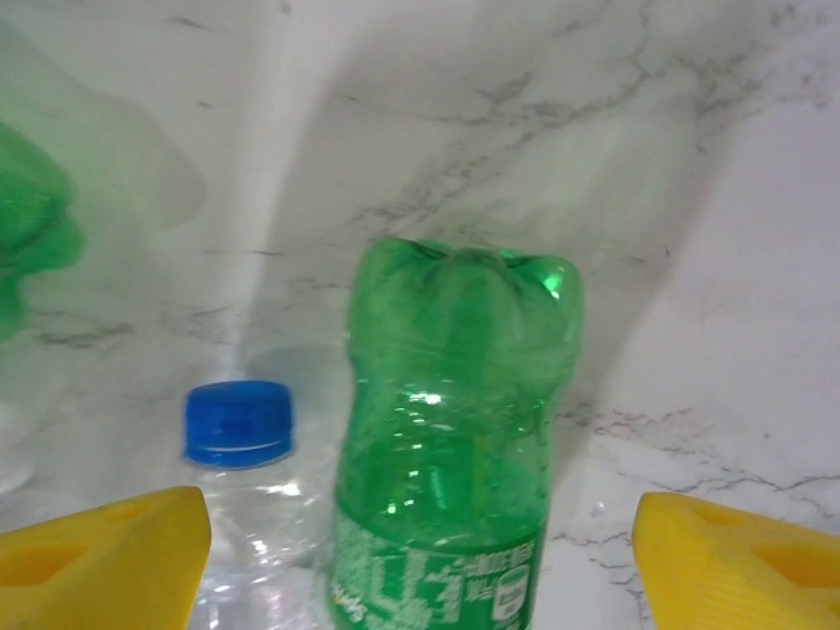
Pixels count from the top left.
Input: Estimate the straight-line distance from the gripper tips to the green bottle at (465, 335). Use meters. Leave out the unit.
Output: 0.042
